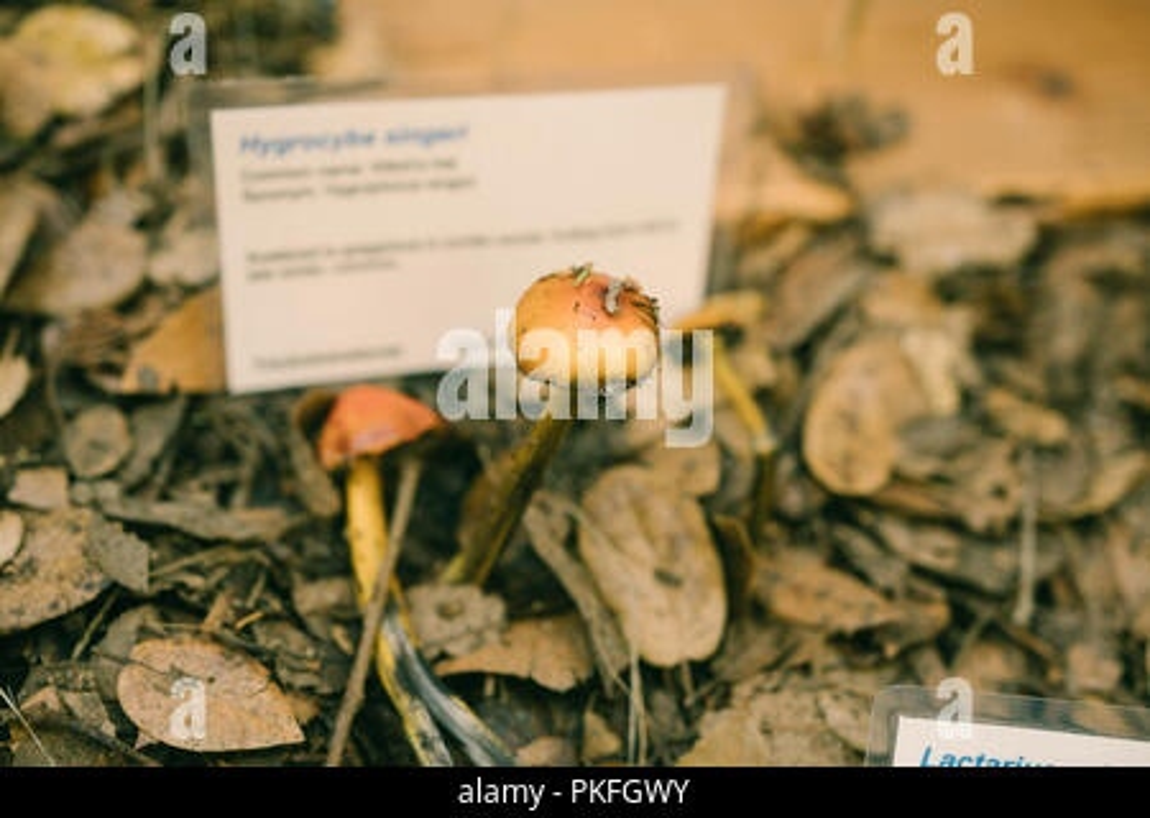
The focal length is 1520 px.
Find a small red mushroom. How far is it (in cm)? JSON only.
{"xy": [374, 566], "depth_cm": 28.9}
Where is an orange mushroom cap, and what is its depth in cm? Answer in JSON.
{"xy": [586, 331], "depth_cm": 24.6}
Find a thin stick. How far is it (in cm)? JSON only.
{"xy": [374, 614], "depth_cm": 27.8}
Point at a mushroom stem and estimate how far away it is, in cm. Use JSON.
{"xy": [399, 637], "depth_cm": 27.9}
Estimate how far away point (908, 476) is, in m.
0.33
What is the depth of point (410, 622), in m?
0.28
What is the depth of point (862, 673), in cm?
29.4
